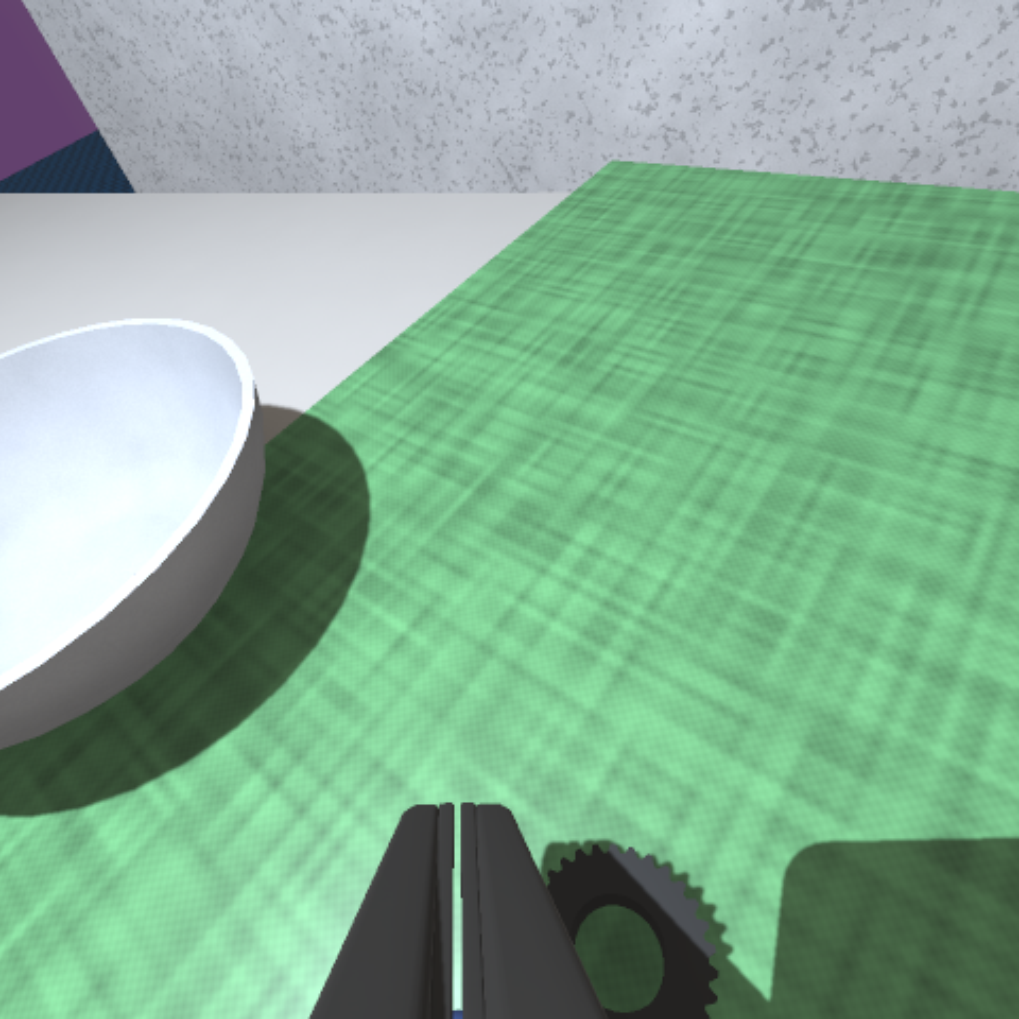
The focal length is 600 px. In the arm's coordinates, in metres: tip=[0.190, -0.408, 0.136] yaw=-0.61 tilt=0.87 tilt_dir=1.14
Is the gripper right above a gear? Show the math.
Gear: at (663, 907)
Spot straight below the gripper: (507, 878)
Error right in the image ≈ 0.025 m
Error up in the image ≈ -0.007 m
Image right, in the arm's axes = (cos(yaw), sin(yaw)) = (cos(-0.61), sin(-0.61)) = (0.820, -0.573)
Image up, in the arm's axes = (-sin(yaw), cos(yaw)) = (0.573, 0.820)
Move = error right × image right + error up × image up = 0.025 × (0.820, -0.573) + (-0.007) × (0.573, 0.820) = (0.016, -0.020) m
Target = tip + move = (0.190, -0.408) + (0.016, -0.020) = (0.206, -0.428) m
Length of the move = √(0.016² + (-0.020)²) = 0.026 m
Lined up (within 0.02 m)? 0.026 ≥ 0.02, so no
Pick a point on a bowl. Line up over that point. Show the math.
Bowl: at (18, 544)
Spot straight below the gripper: (507, 878)
Error right in the image ≈ -0.143 m
Error up in the image ≈ 0.094 m
Image right, in the arm's axes = (cos(yaw), sin(yaw)) = (cos(-0.61), sin(-0.61)) = (0.820, -0.573)
Image up, in the arm's axes = (-sin(yaw), cos(yaw)) = (0.573, 0.820)
Move = error right × image right + error up × image up = -0.143 × (0.820, -0.573) + 0.094 × (0.573, 0.820) = (-0.063, 0.159) m
Target = tip + move = (0.190, -0.408) + (-0.063, 0.159) = (0.127, -0.249) m
Length of the move = √((-0.063)² + 0.159²) = 0.171 m
Lined up to begin with (within 0.02 m)? 0.171 ≥ 0.02, so no
